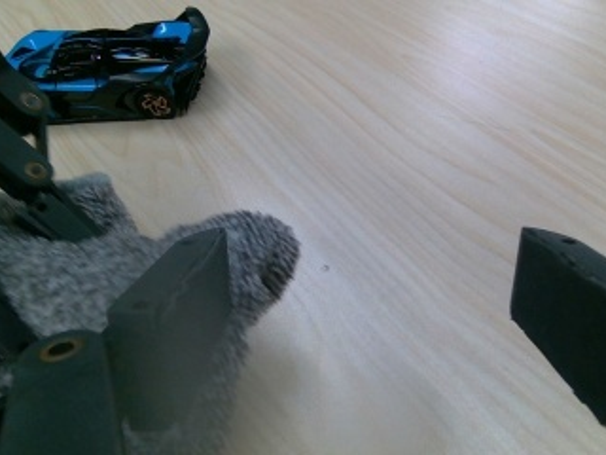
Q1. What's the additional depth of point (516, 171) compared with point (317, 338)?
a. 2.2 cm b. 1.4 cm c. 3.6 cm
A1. c

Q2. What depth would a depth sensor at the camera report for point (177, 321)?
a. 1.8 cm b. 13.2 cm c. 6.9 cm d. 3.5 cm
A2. c

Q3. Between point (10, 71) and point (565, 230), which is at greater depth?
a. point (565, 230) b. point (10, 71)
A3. a

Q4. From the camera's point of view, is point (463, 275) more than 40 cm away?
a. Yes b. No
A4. b

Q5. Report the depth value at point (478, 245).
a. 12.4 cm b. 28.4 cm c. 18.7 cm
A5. c

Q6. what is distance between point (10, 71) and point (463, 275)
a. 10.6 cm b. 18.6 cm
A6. b

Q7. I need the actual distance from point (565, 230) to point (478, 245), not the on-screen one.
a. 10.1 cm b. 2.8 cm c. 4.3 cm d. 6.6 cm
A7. c

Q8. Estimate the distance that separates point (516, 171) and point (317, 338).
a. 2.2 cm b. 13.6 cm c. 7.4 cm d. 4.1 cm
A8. b

